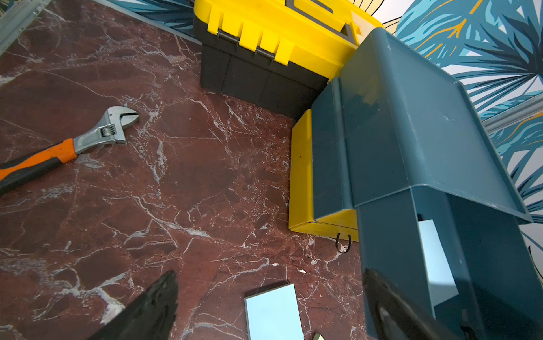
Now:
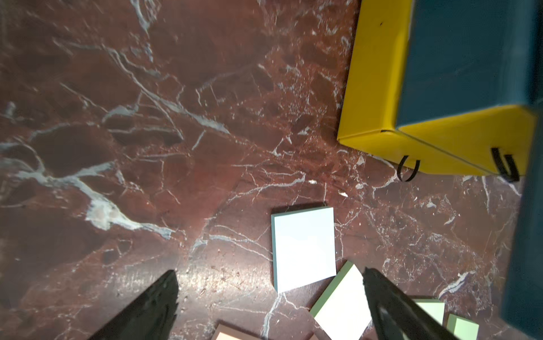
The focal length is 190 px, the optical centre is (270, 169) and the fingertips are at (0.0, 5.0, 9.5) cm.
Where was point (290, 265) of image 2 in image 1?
out of view
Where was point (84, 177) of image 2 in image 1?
[105, 286]
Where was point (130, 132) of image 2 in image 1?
[141, 248]
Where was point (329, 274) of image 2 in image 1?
out of view
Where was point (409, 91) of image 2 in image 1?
[316, 197]
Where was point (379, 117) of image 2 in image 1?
[306, 213]
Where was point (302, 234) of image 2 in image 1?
[270, 311]
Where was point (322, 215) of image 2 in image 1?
[285, 292]
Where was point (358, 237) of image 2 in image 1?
[321, 309]
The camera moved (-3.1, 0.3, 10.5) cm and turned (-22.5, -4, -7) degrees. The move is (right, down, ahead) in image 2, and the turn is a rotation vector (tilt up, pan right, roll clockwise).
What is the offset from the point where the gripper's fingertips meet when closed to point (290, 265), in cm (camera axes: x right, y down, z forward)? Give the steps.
Match in image 1: out of view, so can't triangulate
Estimated depth ≈ 21.0 cm
Right of the camera ≈ 2.2 cm
Down from the camera ≈ 9.9 cm
From the fingertips = (right, down, depth) − fingertips = (2.2, 9.9, 21.0) − (0.0, 5.0, 9.5) = (2.2, 4.9, 11.5) cm
Between the fingers? no
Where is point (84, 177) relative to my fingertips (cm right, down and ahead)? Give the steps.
Match in image 1: (105, 286)
Lens distortion: small
Without the rotation = (105, 286) rotated by (22.5, 4, 7) degrees = (138, 181)
Parallax in x = 138 − 84 = 54 px
Pixels from centre = 138 − 270 = -132 px
Depth = (focal length × move right − pixels from centre × move ahead) ÷ parallax = (190 × (-3.1) − (-132) × 10.5) ÷ 54 = (-589 − (-1386)) ÷ 54 = 797 ÷ 54 = 14.8 cm
Right of the camera = (x − centre x) × depth ÷ focal length = (84 − 270) × 14.8 ÷ 190 = -14.5 cm
Down from the camera = (y − centre y) × depth ÷ focal length = (177 − 169) × 14.8 ÷ 190 = 0.6 cm
From the fingertips = (right, down, depth) − fingertips = (-14.5, 0.6, 14.8) − (0.0, 5.0, 9.5) = (-14.5, -4.4, 5.3) cm
Between the fingers? no
